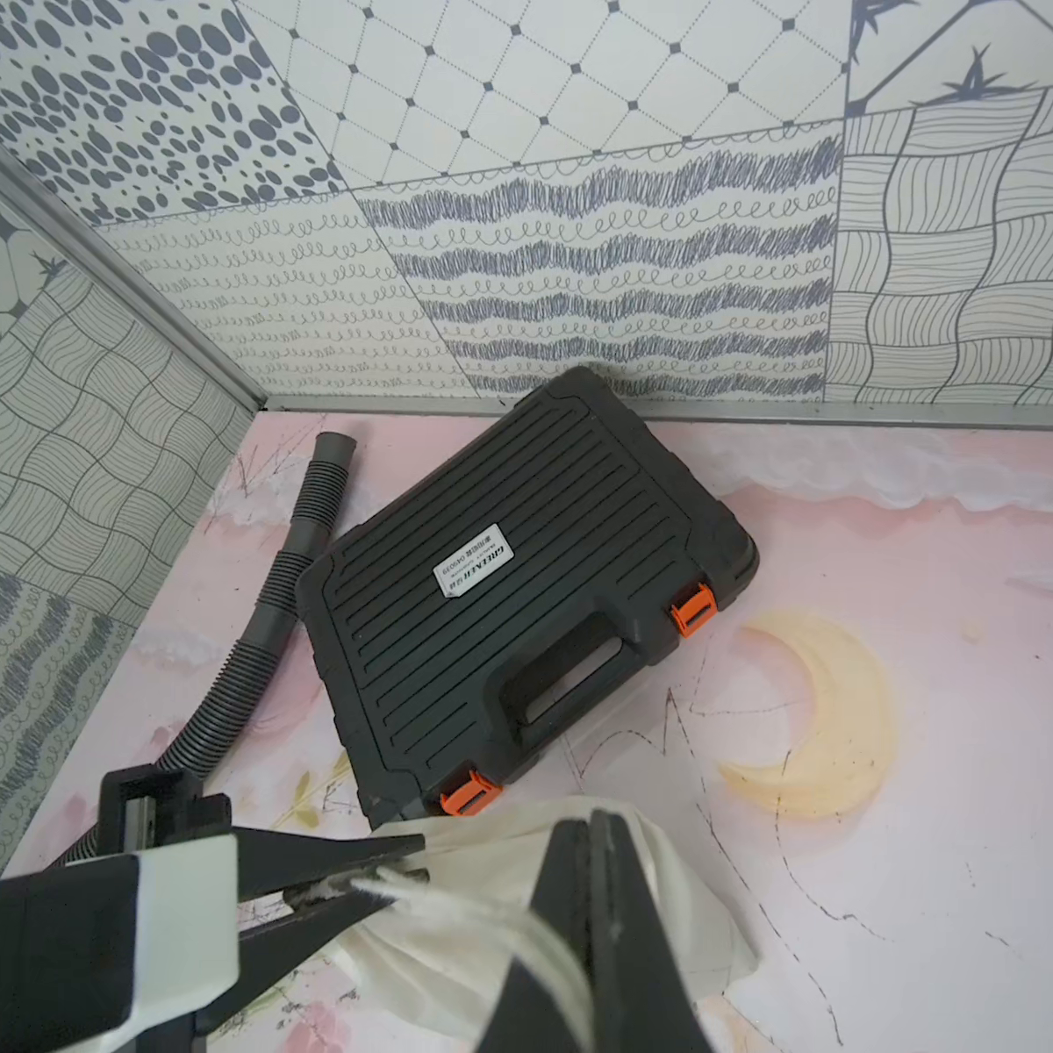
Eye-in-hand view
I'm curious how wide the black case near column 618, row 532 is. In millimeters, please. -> 359 millimeters
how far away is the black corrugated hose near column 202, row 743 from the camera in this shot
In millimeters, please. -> 573 millimeters
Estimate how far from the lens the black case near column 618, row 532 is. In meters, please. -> 0.503 meters
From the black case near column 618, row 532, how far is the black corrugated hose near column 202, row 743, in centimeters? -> 45.1 centimeters
